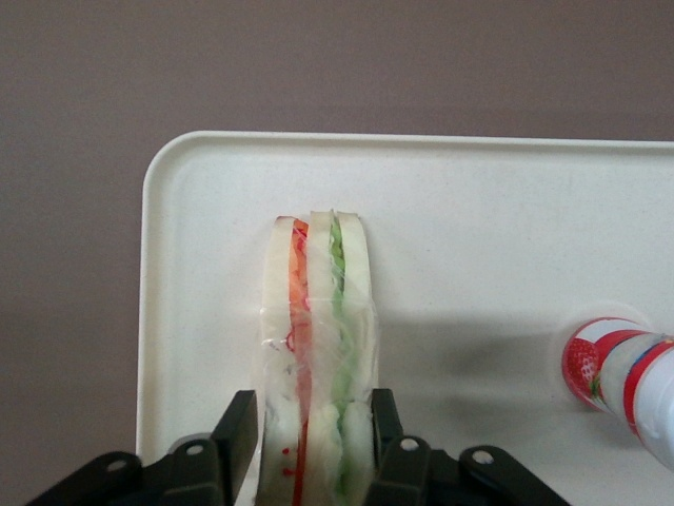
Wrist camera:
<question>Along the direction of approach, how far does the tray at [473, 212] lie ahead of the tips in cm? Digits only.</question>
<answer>7.0</answer>
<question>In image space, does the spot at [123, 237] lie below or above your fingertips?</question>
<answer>above</answer>
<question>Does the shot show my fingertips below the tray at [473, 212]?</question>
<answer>yes</answer>
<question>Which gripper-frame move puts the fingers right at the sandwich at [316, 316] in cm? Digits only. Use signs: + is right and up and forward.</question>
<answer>(0.4, 3.4, -1.0)</answer>
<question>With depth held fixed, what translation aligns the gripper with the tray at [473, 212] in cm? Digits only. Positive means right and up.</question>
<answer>(8.5, 6.7)</answer>
